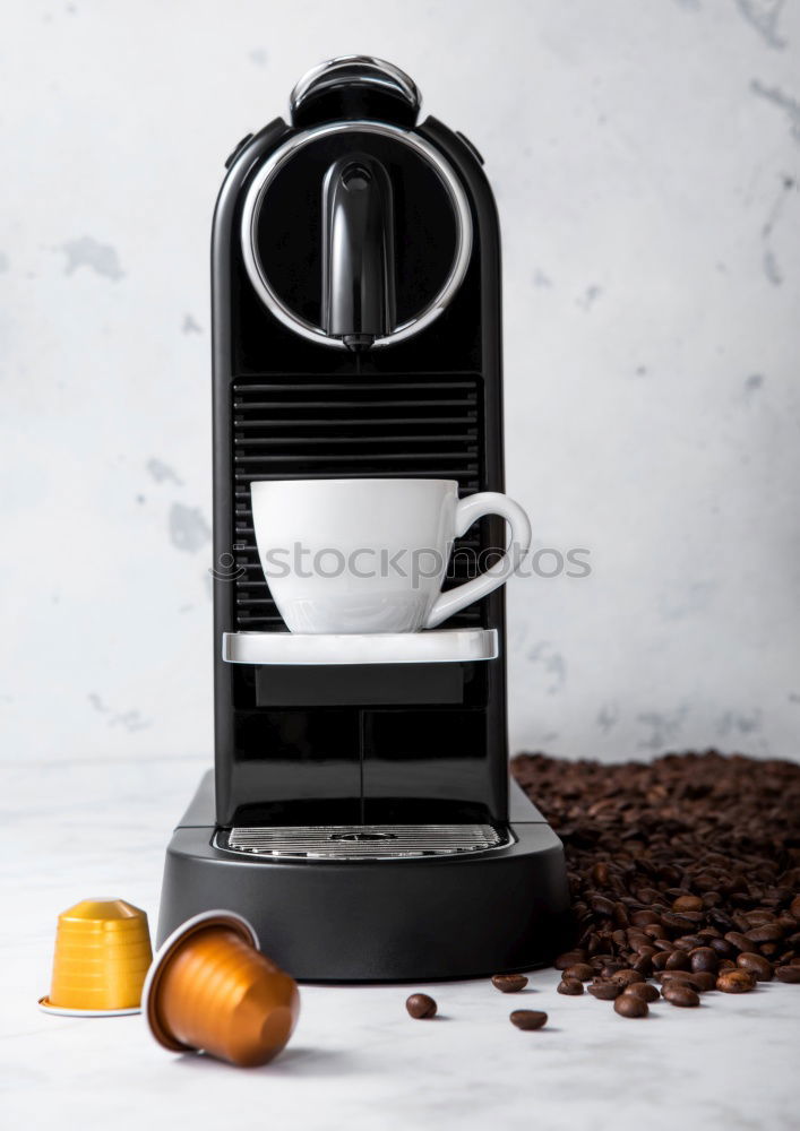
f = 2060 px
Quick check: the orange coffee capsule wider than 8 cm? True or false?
False.
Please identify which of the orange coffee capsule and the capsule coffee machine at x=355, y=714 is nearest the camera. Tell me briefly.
Pretty sure it's the orange coffee capsule.
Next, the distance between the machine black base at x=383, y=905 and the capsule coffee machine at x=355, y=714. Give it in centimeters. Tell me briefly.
About 7.8 cm.
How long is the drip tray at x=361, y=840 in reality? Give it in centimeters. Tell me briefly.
Estimated 8.7 cm.
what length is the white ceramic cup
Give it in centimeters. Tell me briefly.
That's around 7.6 cm.
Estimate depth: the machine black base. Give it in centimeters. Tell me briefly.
Roughly 57.4 cm.
